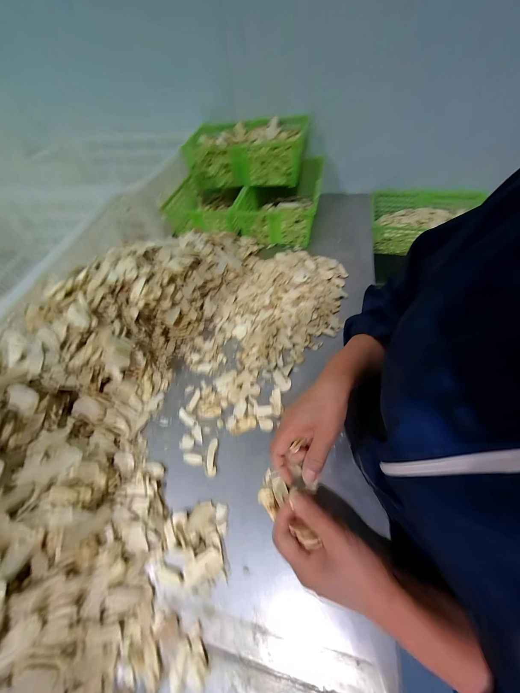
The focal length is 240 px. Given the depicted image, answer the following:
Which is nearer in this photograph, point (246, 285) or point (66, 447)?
point (66, 447)

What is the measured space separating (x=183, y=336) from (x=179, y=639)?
0.458 m

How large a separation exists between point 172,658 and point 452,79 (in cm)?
137.5

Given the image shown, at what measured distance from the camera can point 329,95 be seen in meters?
0.709

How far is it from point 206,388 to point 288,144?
676 millimetres

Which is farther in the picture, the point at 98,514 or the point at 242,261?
the point at 242,261

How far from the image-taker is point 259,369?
47.6 centimetres

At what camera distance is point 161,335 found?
0.518 metres

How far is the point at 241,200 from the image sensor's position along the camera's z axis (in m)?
0.764

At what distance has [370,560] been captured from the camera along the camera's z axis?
0.781ft

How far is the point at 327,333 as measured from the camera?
51.2cm

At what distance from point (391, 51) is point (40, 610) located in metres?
1.276

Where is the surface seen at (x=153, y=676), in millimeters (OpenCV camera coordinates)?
(-120, 374, 274)

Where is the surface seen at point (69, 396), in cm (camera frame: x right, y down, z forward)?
(-31.9, 8.4, 40.6)

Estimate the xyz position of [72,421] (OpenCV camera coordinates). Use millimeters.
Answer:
(-308, 124, 399)

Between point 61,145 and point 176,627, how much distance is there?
1.438 metres

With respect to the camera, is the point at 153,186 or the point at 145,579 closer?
the point at 145,579

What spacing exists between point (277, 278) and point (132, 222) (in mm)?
482

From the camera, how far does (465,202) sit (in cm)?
77.2

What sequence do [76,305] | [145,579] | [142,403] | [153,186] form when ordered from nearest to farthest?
[145,579] < [76,305] < [142,403] < [153,186]

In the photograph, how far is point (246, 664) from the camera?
279 mm

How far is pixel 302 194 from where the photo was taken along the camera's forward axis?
0.818 m

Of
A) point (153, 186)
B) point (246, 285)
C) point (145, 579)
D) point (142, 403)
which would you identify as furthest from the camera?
point (153, 186)
